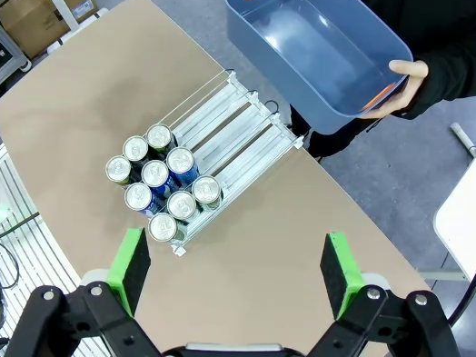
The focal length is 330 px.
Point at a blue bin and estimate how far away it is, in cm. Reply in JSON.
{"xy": [314, 39], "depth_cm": 55.2}
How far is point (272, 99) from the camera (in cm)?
176.7
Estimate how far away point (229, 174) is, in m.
0.73
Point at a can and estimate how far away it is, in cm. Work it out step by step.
Location: (164, 229)
Edges: (167, 213), (167, 241)
Apparent size = 241 - 213 = 28 px
Actual size: about 4.9 cm
Distance from the camera = focal length * actual size / apparent size = 330 * 4.9 / 28 = 57.8 cm
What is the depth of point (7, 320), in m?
0.73
